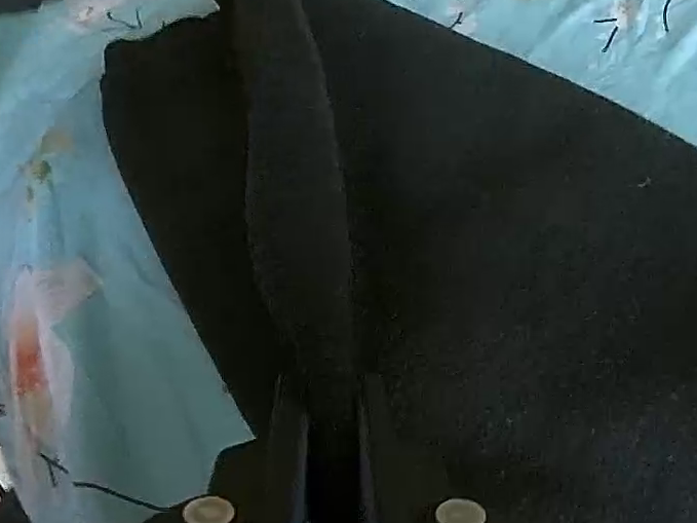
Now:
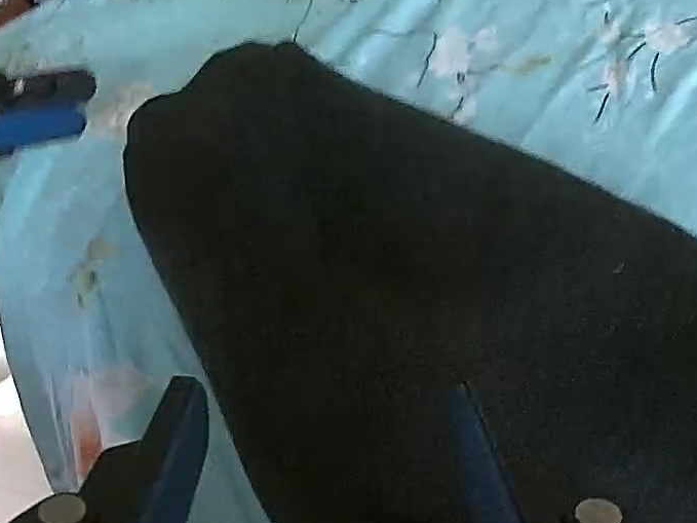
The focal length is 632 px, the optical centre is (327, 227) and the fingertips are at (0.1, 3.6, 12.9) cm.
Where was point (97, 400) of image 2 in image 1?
[38, 300]
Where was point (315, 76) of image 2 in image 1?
out of view
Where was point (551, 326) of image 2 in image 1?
[576, 239]
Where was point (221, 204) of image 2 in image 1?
[193, 95]
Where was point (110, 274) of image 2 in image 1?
[64, 167]
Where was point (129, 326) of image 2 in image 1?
[82, 221]
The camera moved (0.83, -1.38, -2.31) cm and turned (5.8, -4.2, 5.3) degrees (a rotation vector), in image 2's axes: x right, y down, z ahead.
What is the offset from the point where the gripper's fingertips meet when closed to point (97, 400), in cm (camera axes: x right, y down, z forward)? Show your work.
In image 1: (38, 300)
Lens distortion: too large to triangulate
Estimated depth ≈ 26.0 cm
Right of the camera ≈ -10.2 cm
Down from the camera ≈ 7.7 cm
Offset = (right, down, depth) - fingertips = (-10.2, 7.7, 26.0) - (0.1, 3.6, 12.9) = (-10.3, 4.1, 13.1) cm
Would the fingertips close on that exact spot? no
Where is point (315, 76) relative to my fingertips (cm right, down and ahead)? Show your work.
In image 1: out of view, so can't triangulate
Estimated depth ≈ 31.4 cm
Right of the camera ≈ -0.6 cm
Down from the camera ≈ -7.7 cm
Offset = (right, down, depth) - fingertips = (-0.6, -7.7, 31.4) - (0.1, 3.6, 12.9) = (-0.7, -11.3, 18.5) cm
Would the fingertips close on that exact spot? no
